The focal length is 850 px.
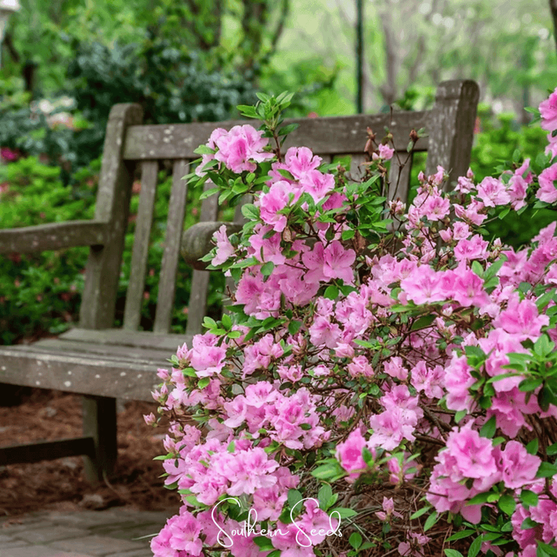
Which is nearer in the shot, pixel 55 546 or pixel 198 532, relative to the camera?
pixel 198 532

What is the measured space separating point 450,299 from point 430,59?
17.9 m

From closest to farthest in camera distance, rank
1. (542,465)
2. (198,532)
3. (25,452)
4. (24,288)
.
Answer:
(542,465) < (198,532) < (25,452) < (24,288)

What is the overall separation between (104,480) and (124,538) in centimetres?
70

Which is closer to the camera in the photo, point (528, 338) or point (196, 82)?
point (528, 338)

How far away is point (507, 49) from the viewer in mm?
20391

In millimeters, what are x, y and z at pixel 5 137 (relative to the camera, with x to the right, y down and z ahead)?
(-2177, -1123, 6750)

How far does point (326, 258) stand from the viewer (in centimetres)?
171

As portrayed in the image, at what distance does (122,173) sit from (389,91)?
1385cm

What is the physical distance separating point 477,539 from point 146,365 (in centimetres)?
113

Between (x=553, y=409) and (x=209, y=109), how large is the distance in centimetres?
451

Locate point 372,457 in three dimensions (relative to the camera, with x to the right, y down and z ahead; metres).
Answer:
(0.15, 0.28, 1.33)

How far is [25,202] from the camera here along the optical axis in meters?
4.86

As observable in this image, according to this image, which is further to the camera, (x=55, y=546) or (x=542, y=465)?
(x=55, y=546)

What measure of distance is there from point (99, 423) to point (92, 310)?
1.55ft

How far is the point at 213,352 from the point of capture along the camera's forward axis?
1.73 metres

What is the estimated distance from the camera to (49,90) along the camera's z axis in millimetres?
13938

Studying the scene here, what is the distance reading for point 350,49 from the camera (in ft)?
62.7

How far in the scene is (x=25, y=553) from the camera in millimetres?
2422

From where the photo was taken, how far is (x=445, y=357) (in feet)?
5.78

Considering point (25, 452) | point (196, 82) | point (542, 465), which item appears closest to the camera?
point (542, 465)

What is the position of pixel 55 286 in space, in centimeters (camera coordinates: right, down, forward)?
(-123, 4, 467)

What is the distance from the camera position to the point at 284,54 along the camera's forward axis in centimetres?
1900
